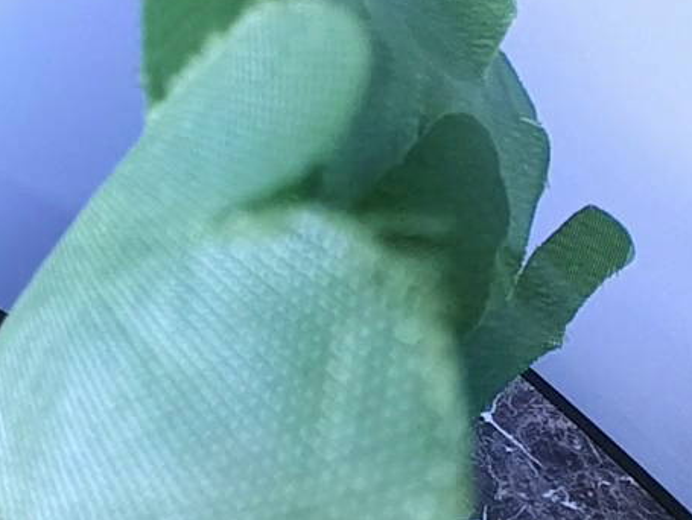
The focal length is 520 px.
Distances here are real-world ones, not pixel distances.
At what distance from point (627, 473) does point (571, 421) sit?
0.104m

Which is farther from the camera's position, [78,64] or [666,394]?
[78,64]

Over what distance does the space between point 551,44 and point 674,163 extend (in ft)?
0.609

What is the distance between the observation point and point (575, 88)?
501 millimetres

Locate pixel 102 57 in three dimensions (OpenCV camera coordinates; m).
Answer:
(-0.312, -0.269, 0.594)

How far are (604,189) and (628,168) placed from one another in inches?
1.71

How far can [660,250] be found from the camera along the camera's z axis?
0.464 meters

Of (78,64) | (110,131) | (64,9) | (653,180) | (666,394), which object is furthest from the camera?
(110,131)

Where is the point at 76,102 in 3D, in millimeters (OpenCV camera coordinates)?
(-351, -211, 602)

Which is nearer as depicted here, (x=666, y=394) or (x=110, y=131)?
(x=666, y=394)

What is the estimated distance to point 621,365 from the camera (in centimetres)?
54.9

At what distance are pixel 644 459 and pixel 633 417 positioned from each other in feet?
0.190

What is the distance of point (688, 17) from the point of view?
1.166ft

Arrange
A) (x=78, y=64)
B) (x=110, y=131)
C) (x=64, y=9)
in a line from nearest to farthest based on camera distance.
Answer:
1. (x=64, y=9)
2. (x=78, y=64)
3. (x=110, y=131)

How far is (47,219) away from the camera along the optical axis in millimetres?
649

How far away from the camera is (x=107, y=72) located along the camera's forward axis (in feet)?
1.986

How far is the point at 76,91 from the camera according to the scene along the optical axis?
598mm

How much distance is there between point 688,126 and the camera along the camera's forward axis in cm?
39.7

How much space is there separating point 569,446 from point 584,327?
146mm

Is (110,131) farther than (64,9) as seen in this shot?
Yes

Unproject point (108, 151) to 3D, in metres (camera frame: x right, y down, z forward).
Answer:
(-0.323, -0.152, 0.653)

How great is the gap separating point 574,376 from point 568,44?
15.87 inches

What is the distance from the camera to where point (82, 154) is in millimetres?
637
